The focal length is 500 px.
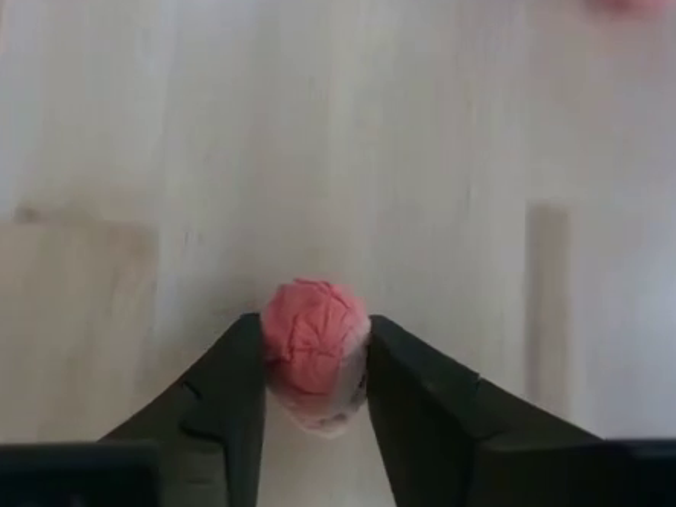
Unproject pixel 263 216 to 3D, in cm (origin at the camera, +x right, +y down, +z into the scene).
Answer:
(-1.8, -0.9, 11.5)

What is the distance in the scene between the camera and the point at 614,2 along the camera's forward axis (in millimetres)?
136

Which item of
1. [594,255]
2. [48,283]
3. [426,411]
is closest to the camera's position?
[426,411]

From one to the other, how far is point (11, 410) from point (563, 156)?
0.143 m

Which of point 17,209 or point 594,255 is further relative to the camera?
point 594,255

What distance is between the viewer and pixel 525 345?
0.122m

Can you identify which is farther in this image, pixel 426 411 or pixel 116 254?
pixel 116 254

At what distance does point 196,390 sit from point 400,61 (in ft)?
0.311

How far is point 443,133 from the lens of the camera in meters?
0.125

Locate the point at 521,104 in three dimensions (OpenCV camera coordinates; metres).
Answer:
(0.045, -0.037, 0.129)

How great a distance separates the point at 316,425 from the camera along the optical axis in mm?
98

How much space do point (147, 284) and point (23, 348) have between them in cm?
3.1

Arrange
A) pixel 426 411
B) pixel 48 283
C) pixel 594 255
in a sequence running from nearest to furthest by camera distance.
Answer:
pixel 426 411 → pixel 48 283 → pixel 594 255

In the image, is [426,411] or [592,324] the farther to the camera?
[592,324]

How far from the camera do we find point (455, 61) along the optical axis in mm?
128

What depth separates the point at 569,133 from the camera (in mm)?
130

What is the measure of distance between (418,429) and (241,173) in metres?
0.069

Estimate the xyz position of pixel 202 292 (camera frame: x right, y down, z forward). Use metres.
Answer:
(-0.031, 0.009, 0.111)

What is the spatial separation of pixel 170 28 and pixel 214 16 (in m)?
0.011

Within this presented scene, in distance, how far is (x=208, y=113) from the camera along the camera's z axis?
0.380 feet

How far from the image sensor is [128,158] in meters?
0.112

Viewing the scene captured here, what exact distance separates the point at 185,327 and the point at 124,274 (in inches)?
0.73

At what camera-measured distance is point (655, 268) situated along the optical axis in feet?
0.426
